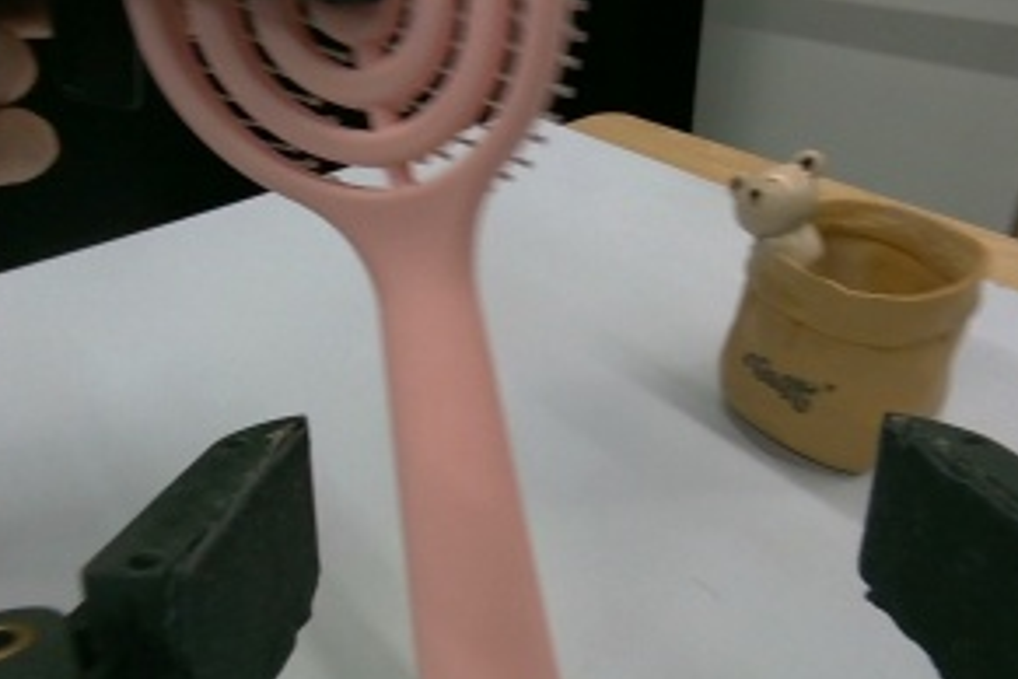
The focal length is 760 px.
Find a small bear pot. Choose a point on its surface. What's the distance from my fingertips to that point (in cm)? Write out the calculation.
Where the fingertips would meet: at (583, 456), depth: about 11.2 cm
Small bear pot: at (844, 334), depth: about 24.9 cm
Forward = object depth - fingertip depth = 24.9 - 11.2 = 13.7 cm
Right of the fingertips: about 9.7 cm
Down from the fingertips: about -3.2 cm
Straight-line distance = sqrt(forward^2 + right^2 + down^2) = sqrt(13.7^2 + 9.7^2 + (-3.2)^2) = 17.1 cm
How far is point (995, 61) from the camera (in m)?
1.228
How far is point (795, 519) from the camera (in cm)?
26.9
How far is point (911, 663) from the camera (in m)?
0.222
